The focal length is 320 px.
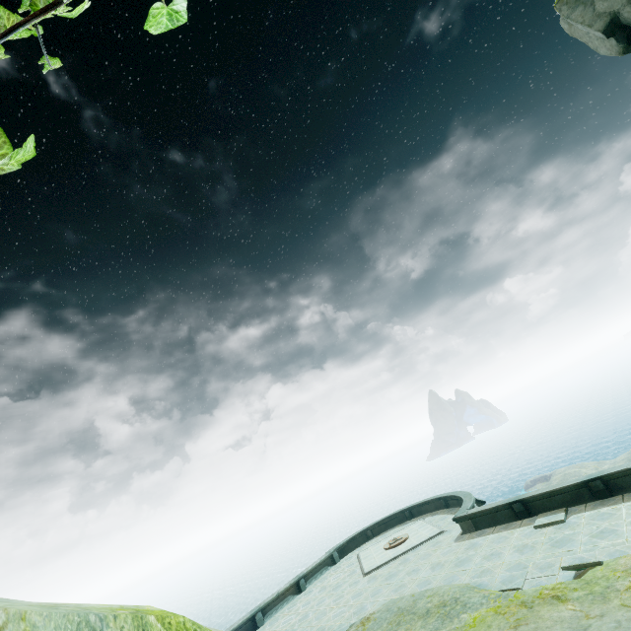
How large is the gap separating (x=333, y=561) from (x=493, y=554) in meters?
15.0

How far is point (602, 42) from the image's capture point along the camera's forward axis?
1262 centimetres

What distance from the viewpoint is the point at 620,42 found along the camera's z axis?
1204 centimetres

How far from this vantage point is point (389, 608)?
12.7 metres

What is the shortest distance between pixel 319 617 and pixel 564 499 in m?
13.6

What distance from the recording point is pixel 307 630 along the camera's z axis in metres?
15.6

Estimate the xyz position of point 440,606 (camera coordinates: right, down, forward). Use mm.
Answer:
(4290, 10021, 10852)

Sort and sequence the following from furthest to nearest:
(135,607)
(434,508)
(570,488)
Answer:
(434,508)
(570,488)
(135,607)

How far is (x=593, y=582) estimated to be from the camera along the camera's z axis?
8.50 meters

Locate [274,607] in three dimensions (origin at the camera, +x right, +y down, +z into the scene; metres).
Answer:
(-2.62, 18.75, 20.23)

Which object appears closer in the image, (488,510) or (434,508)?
(488,510)

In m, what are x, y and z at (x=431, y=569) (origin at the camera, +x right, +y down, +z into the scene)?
(5.69, 12.48, 15.51)

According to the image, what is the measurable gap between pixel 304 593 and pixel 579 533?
17.6 meters

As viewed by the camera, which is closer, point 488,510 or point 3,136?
point 3,136

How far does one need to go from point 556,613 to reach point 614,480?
921 cm

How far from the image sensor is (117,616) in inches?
136

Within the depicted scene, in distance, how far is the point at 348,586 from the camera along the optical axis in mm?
18641

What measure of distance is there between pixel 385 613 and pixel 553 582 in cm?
630

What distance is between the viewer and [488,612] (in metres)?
9.30

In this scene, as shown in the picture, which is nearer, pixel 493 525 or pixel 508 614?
pixel 508 614

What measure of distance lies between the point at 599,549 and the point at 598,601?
3.79 metres

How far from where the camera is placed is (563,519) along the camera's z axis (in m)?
13.7

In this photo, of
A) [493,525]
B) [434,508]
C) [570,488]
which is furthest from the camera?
[434,508]
